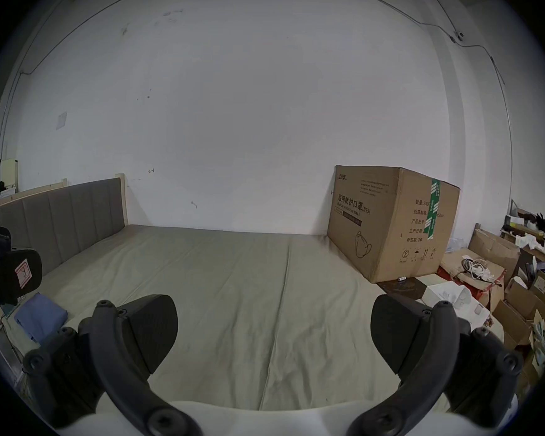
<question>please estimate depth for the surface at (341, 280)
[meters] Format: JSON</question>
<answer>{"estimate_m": 0.672}</answer>
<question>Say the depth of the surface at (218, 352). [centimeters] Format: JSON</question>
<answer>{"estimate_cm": 33.0}</answer>
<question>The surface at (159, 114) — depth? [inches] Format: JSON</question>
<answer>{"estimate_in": 35.4}</answer>
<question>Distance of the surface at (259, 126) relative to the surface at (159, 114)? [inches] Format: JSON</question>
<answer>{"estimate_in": 27.7}</answer>
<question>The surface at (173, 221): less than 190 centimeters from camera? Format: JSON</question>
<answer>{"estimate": true}</answer>
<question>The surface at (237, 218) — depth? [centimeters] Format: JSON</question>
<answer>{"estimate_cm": 114.6}</answer>
